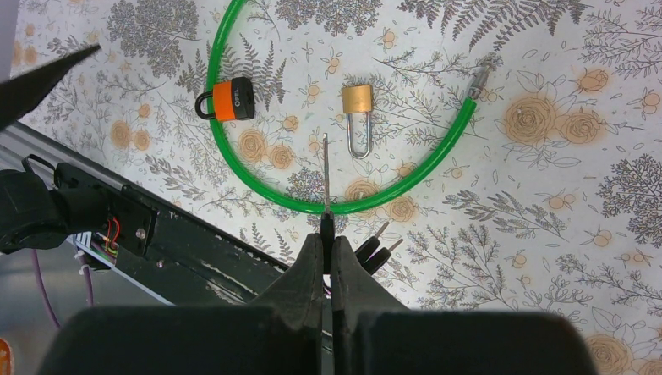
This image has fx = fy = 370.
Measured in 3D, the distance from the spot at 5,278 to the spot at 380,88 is 72.5 centimeters.
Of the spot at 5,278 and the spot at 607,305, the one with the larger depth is the spot at 5,278.
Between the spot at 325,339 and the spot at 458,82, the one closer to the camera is the spot at 325,339.
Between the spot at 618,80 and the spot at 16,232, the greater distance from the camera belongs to the spot at 16,232.
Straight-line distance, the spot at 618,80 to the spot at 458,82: 12.6 centimeters.
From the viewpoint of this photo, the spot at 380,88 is 37.3 centimeters away.
